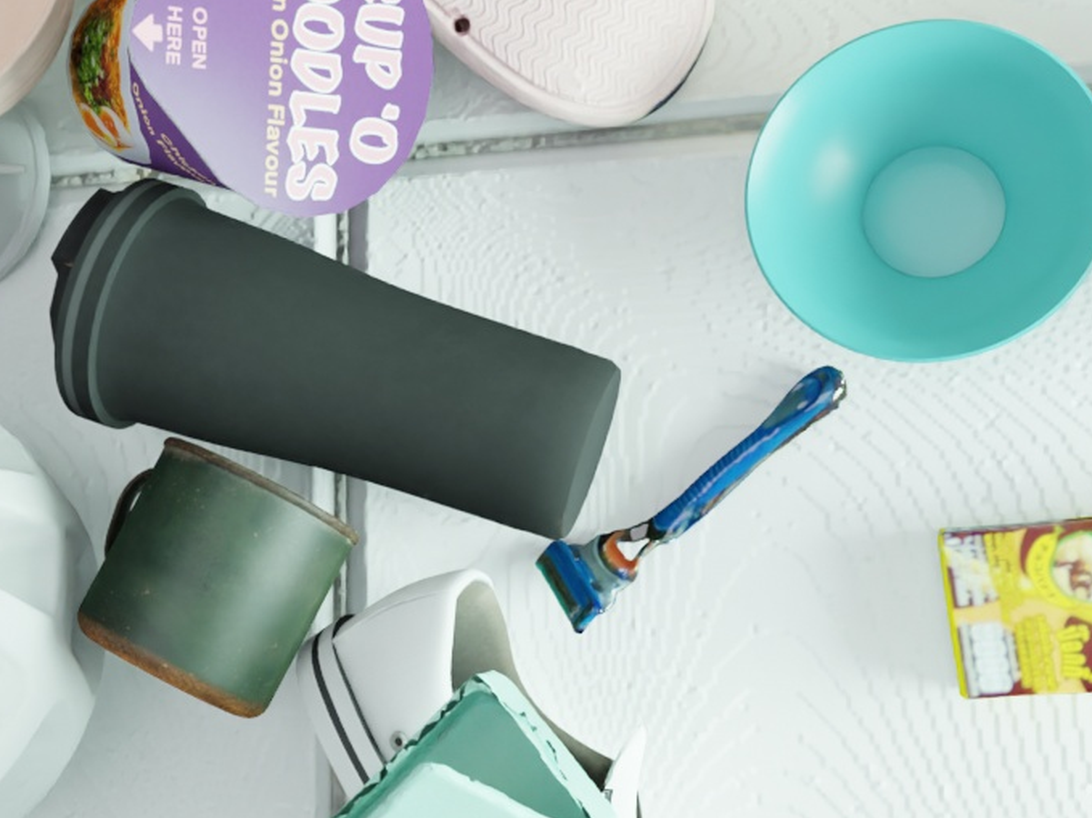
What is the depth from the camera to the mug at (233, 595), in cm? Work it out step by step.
Edge pixels: (108, 524), (310, 630)
Actual size across the line of sight ≈ 8.9 cm
Apparent size = √((310 − 108)² + (630 − 524)²) = 228 px
Focal length ≈ 1480 px
Distance from the camera = focal length × actual size ÷ apparent size = 1480 × 8.9 ÷ 228 = 57.8 cm
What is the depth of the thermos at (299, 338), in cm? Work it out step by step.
Edge pixels: (54, 277), (609, 435)
Actual size across the line of sight ≈ 23.2 cm
Apparent size = √((609 − 54)² + (435 − 277)²) = 577 px
Distance from the camera = focal length × actual size ÷ apparent size = 1480 × 23.2 ÷ 577 = 59.5 cm
